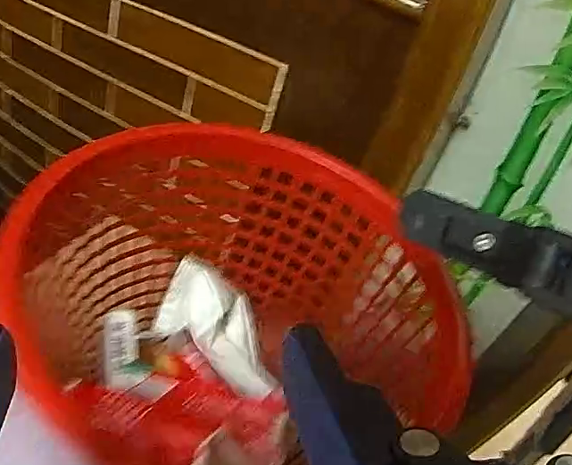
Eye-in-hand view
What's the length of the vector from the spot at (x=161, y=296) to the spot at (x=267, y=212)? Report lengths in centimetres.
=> 7.9
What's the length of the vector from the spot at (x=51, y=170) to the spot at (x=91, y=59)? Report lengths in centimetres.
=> 42.9
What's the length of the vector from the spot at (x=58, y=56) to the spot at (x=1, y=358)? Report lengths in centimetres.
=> 62.1
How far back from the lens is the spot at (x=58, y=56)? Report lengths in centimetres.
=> 62.1
